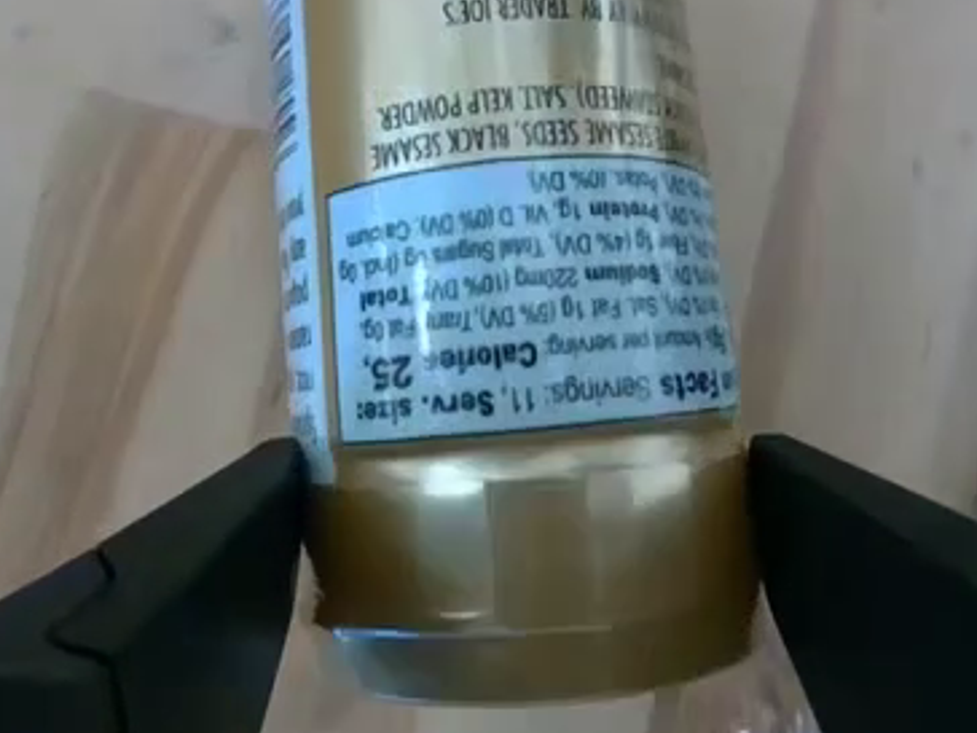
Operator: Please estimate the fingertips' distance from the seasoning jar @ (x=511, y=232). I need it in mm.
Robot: 33 millimetres
